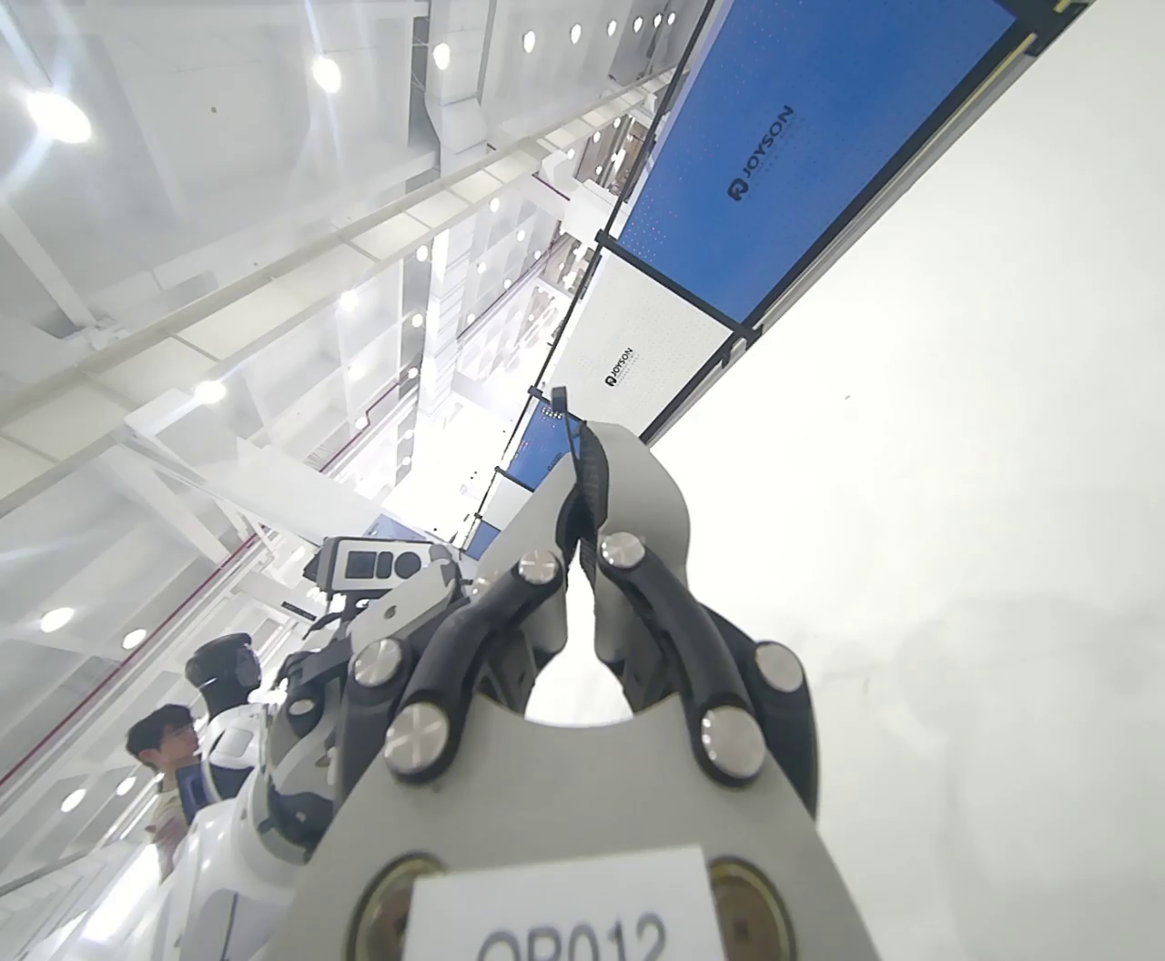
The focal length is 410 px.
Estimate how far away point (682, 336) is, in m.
2.18
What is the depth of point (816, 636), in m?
0.19
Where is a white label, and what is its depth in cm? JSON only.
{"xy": [644, 905], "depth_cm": 4.2}
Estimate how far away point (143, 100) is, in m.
2.37
